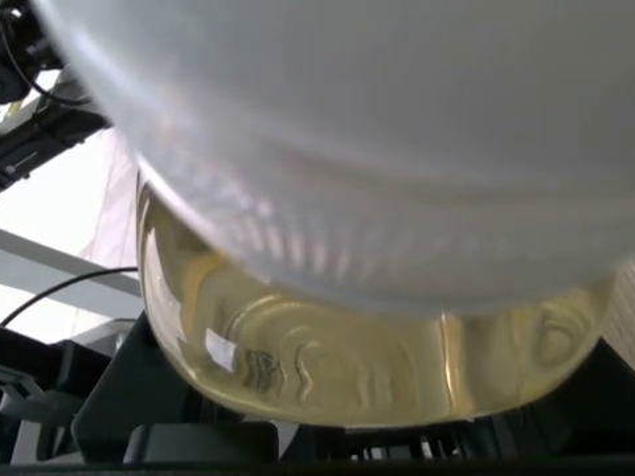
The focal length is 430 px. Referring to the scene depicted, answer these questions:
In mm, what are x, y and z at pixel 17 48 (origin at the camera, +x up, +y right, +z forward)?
(194, -306, 427)

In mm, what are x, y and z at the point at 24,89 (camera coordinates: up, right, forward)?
(161, -316, 451)

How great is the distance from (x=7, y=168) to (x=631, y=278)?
64.1 cm

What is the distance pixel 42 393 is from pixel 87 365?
0.109 ft

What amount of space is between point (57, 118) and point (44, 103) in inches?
0.82

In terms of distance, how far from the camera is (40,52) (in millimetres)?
435

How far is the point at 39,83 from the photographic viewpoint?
45.5cm

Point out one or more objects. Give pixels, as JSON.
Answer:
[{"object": "bottle", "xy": [369, 304]}]

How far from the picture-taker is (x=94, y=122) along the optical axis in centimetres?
48.4

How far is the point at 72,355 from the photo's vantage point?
0.31 m

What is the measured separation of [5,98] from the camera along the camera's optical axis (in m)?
0.45

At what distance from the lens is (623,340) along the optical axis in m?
0.28

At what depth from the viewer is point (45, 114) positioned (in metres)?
0.48

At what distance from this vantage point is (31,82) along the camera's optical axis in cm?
44.7
